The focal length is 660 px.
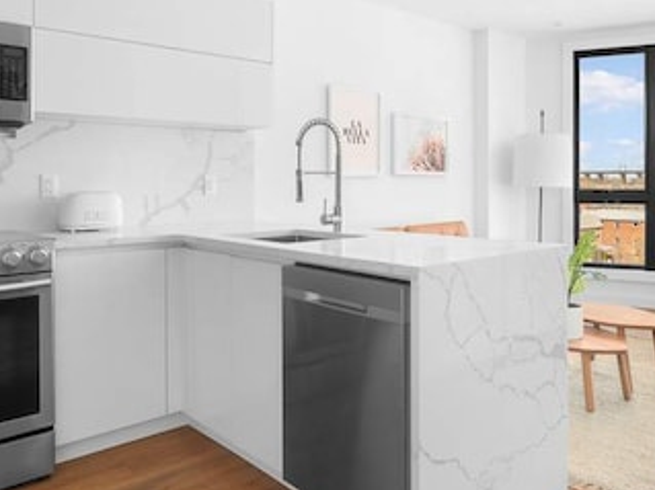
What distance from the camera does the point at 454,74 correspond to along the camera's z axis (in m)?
5.48

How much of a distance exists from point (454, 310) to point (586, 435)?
1386mm

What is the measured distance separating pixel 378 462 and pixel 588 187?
480cm

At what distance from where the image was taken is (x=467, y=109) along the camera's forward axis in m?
5.63

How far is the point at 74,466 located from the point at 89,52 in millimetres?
1732

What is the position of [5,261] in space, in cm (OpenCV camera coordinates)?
(-114, 5, 257)

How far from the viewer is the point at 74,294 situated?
2805 millimetres

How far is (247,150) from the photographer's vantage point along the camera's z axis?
13.1ft

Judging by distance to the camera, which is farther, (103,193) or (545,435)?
(103,193)

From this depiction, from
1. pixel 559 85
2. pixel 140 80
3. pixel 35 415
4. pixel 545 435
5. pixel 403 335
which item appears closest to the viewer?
pixel 403 335

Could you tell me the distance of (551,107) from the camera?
6.03 meters

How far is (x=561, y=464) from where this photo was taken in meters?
2.28

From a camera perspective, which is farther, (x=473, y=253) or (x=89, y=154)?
(x=89, y=154)

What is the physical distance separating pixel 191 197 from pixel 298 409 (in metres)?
1.80

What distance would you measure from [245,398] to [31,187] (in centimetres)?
146

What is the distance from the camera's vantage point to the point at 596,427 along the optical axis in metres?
2.91

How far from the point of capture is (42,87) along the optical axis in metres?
2.93

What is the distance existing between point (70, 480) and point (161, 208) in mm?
1419

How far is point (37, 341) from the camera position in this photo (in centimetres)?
268

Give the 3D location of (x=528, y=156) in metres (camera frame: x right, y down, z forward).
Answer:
(1.73, -0.76, 5.49)

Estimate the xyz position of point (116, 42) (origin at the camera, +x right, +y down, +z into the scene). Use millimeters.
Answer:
(-949, -932, 3098)

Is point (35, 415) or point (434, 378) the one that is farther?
point (35, 415)

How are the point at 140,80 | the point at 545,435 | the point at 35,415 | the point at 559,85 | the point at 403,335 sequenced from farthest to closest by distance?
the point at 559,85, the point at 140,80, the point at 35,415, the point at 545,435, the point at 403,335
